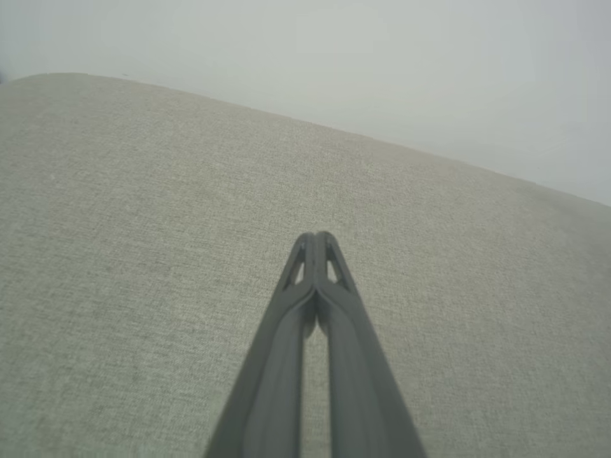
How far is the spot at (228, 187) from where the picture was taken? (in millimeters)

276

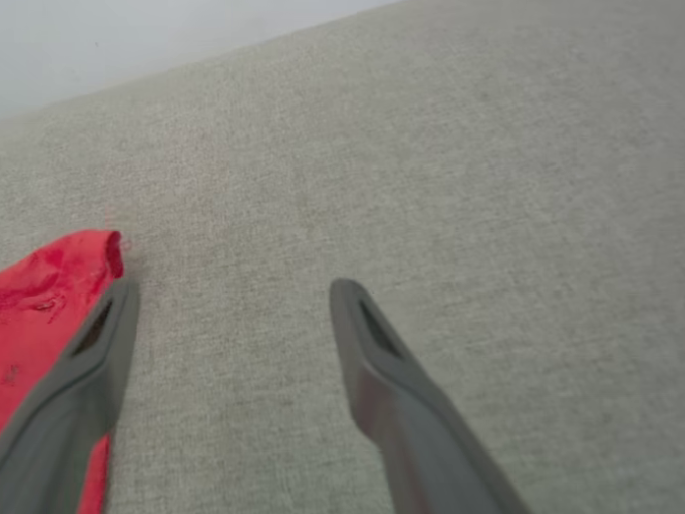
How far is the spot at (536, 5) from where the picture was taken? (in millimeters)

309

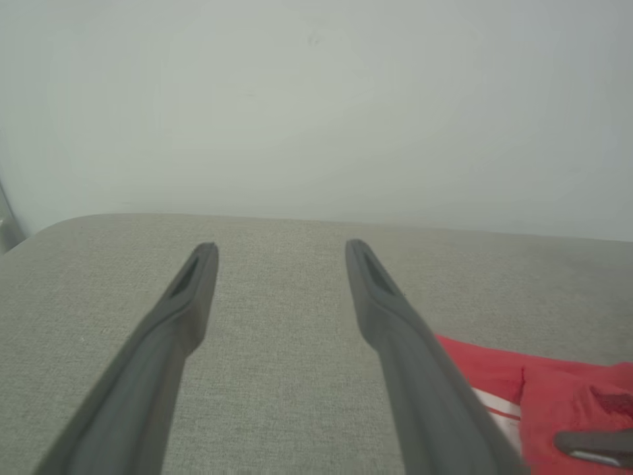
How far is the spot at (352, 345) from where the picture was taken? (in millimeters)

287

